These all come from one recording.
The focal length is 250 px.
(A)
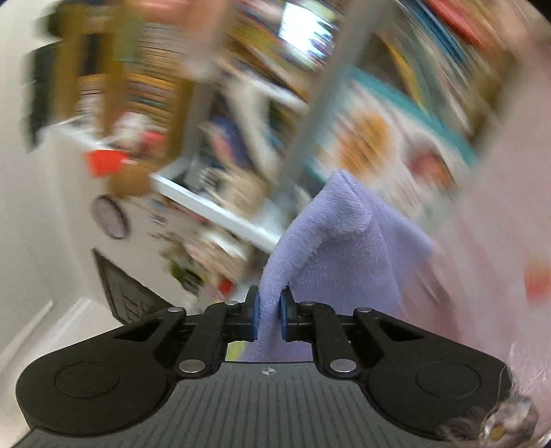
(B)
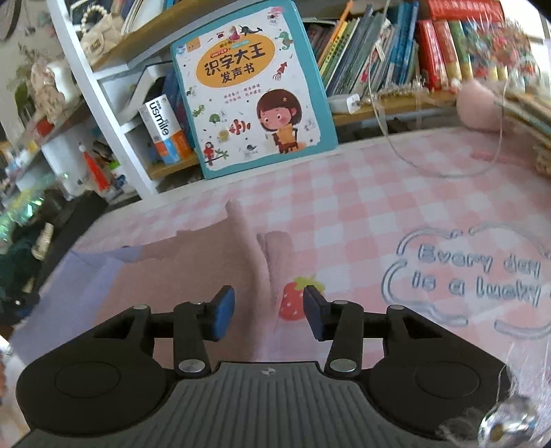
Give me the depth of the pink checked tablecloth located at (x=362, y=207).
9.6 inches
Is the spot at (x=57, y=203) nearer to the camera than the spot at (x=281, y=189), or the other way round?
The spot at (x=281, y=189)
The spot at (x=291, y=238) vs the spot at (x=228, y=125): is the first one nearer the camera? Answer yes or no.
Yes
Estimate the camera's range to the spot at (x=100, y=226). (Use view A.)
52.5 inches
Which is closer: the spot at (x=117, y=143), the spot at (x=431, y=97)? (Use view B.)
The spot at (x=431, y=97)
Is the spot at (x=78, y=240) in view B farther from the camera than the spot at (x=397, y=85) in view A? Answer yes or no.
Yes
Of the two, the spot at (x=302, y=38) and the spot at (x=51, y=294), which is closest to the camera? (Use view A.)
The spot at (x=302, y=38)
